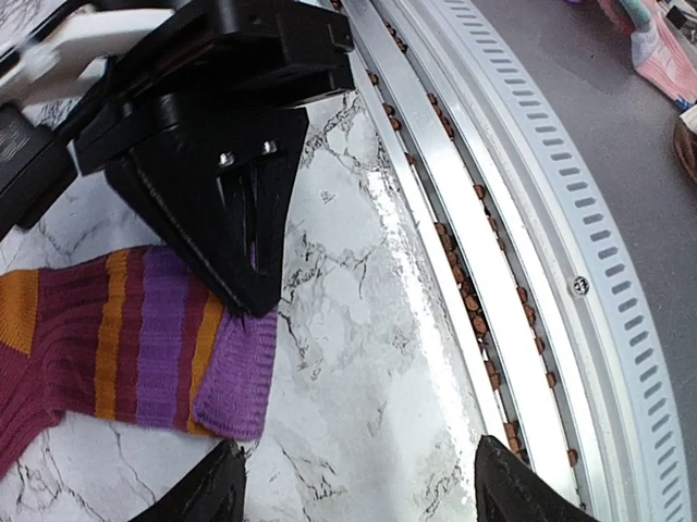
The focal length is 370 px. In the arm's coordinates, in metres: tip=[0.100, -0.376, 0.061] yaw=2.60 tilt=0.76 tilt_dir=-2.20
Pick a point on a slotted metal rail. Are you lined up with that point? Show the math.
Slotted metal rail: at (513, 196)
Spot straight below the gripper: (349, 436)
Gap right in the picture ~ 0.089 m
Gap up in the picture ~ 0.114 m
Picture right, in the arm's axes = (cos(yaw), sin(yaw)) = (cos(2.60), sin(2.60)) = (-0.857, 0.516)
Picture up, in the arm's axes = (-sin(yaw), cos(yaw)) = (-0.516, -0.857)
Move = gap right * picture right + gap up * picture up = 0.089 * (-0.857, 0.516) + 0.114 * (-0.516, -0.857) = (-0.135, -0.052) m
New position = tip + move = (0.100, -0.376) + (-0.135, -0.052) = (-0.035, -0.428) m
Distance to move = sqrt((-0.135)**2 + (-0.052)**2) = 0.145 m
Lined up (within 0.02 m)? 0.145 >= 0.02, so no
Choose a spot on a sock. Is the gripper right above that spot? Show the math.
Sock: at (120, 338)
Spot straight below the gripper: (349, 436)
Gap right in the picture ~ -0.104 m
Gap up in the picture ~ 0.037 m
Picture right, in the arm's axes = (cos(yaw), sin(yaw)) = (cos(2.60), sin(2.60)) = (-0.857, 0.516)
Picture up, in the arm's axes = (-sin(yaw), cos(yaw)) = (-0.516, -0.857)
Move = gap right * picture right + gap up * picture up = -0.104 * (-0.857, 0.516) + 0.037 * (-0.516, -0.857) = (0.070, -0.085) m
New position = tip + move = (0.100, -0.376) + (0.070, -0.085) = (0.170, -0.461) m
Distance to move = sqrt(0.070**2 + (-0.085)**2) = 0.110 m
Lined up (within 0.02 m)? 0.110 >= 0.02, so no
